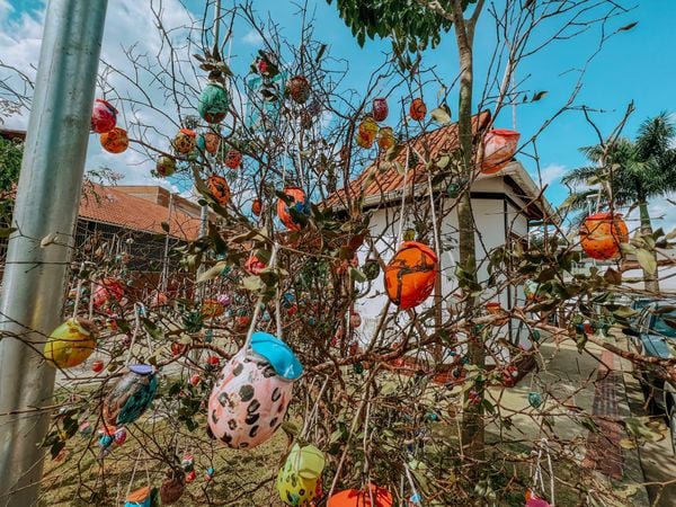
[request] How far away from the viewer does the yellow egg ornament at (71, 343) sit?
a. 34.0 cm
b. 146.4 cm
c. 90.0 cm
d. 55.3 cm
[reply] a
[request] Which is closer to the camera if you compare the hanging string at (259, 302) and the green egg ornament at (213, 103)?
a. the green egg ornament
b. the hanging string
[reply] b
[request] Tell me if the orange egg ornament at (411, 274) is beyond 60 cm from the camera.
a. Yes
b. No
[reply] b
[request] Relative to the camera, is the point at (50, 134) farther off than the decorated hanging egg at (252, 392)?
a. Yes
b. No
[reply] a
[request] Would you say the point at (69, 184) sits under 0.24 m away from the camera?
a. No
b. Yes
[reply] a
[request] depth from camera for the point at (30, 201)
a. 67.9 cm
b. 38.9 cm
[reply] b
